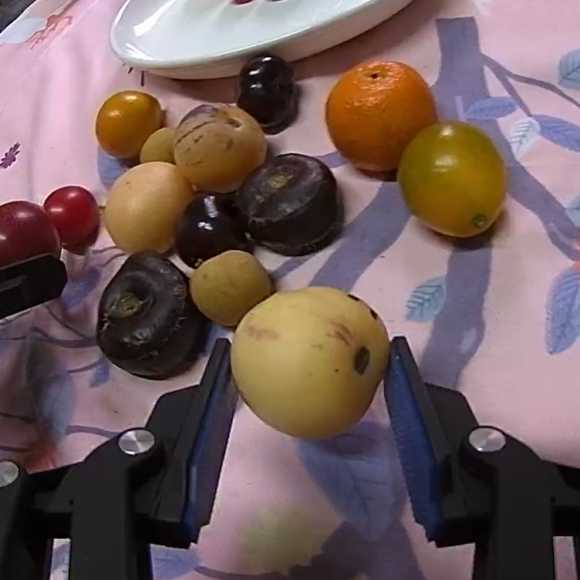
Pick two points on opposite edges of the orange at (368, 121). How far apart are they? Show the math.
Physical span: about 4.5 cm
Endpoints: (342, 153), (413, 69)
Apparent span = sqrt((413 - 342)^2 + (153 - 69)^2) = 110 px
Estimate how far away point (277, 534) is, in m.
0.118
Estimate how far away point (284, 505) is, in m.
0.126
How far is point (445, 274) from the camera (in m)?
0.161
